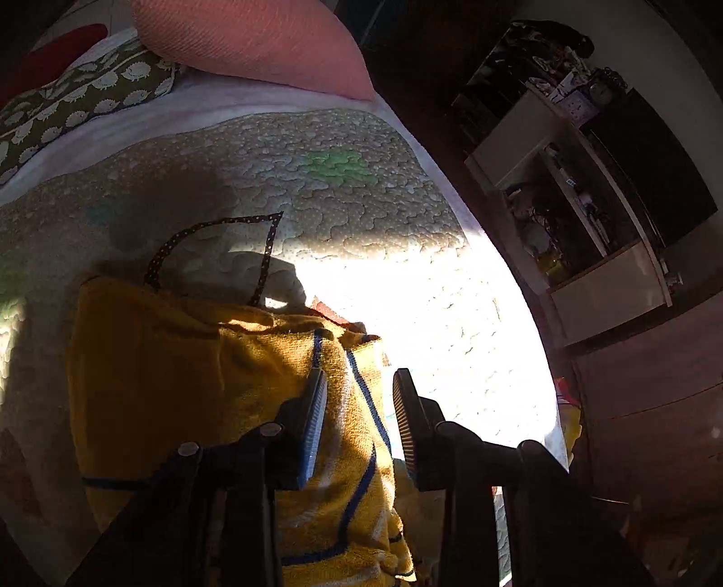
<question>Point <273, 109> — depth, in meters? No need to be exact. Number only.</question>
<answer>0.30</answer>
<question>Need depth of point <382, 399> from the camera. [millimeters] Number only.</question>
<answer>191</answer>
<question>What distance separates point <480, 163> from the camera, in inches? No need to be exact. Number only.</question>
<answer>52</answer>
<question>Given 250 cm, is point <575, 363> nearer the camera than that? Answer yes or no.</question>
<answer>yes</answer>
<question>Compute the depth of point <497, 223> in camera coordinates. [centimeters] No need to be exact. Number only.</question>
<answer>128</answer>
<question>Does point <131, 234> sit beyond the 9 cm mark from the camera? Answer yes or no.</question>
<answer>yes</answer>
